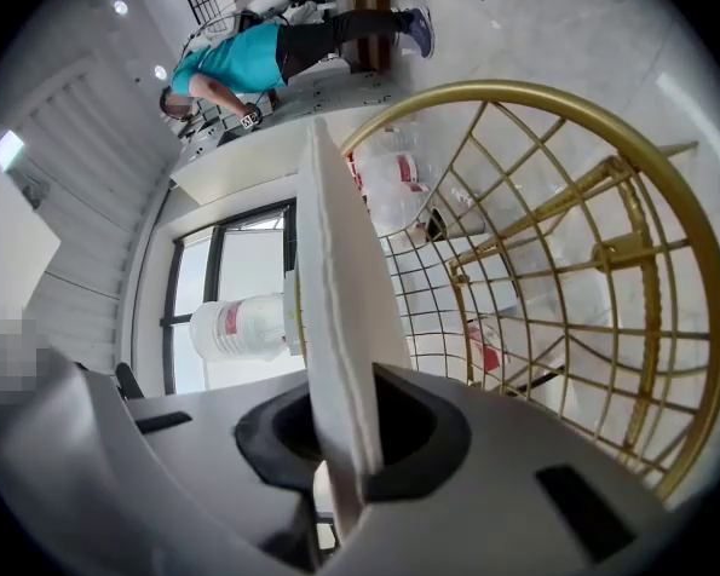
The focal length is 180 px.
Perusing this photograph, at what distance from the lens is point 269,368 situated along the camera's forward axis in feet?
3.911

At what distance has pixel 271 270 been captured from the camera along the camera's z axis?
1488mm

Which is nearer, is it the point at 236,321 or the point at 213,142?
the point at 236,321

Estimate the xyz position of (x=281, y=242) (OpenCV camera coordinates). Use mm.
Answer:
(-745, -424, 1597)

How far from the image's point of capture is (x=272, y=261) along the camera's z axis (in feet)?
4.979

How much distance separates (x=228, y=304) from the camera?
2.173 ft

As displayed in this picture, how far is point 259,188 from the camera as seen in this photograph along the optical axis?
123.7 cm

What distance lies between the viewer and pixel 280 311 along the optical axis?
665mm

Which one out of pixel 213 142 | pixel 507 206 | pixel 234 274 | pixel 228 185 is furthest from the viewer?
pixel 234 274

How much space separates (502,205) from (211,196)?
6.337ft

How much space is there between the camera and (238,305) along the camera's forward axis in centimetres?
65.4

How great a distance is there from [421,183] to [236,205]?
152.5 centimetres

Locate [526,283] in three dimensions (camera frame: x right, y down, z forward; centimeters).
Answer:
(57.8, -0.6, 49.8)

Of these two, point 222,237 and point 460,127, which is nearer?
point 460,127

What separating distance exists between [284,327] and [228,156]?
1247mm

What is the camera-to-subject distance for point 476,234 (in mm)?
676

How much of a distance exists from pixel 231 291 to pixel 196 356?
66.7cm
